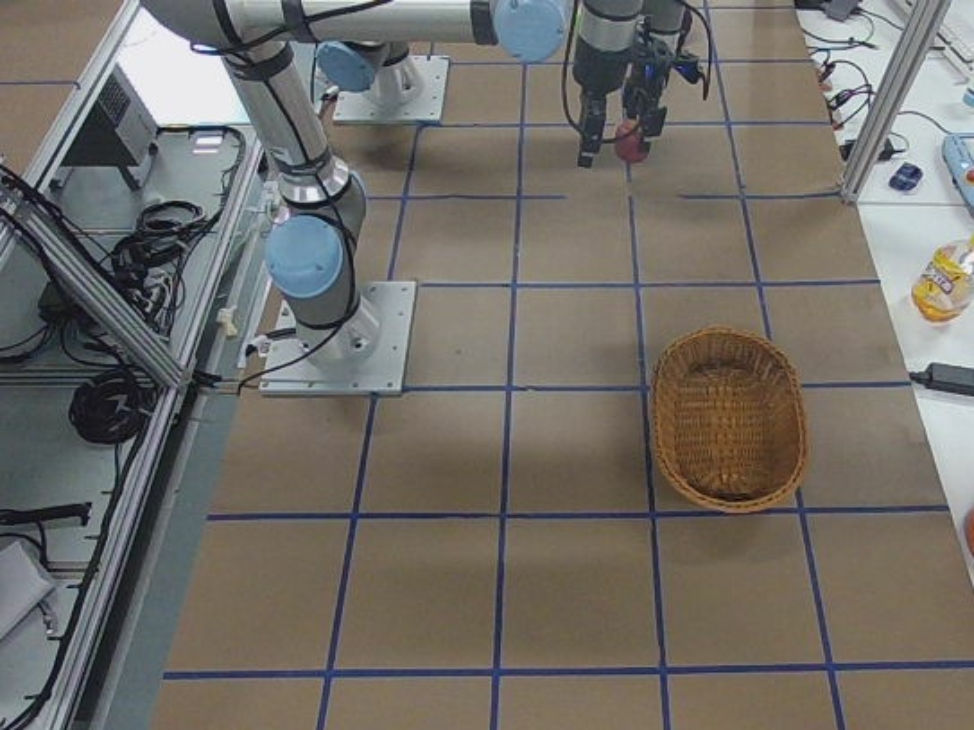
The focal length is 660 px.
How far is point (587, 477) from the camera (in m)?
1.095
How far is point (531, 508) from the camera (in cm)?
106.9
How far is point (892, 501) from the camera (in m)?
1.066
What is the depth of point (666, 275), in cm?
130.9
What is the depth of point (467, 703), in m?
0.925
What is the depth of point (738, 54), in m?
1.674
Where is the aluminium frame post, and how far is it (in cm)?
(921, 34), 110.1 cm
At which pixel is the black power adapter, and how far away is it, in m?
(967, 379), 1.254 m
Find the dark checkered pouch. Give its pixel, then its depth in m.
(906, 176), 1.520 m
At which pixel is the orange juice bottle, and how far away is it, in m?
(953, 278), 1.262 m
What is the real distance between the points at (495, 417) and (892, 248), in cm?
95.5
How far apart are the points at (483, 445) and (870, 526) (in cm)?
64.0
